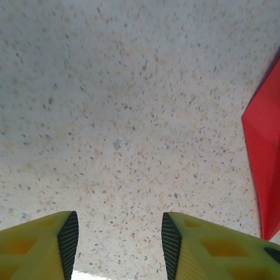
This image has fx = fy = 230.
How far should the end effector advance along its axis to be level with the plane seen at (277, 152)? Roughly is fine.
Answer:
0.14 metres
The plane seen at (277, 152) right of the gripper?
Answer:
yes
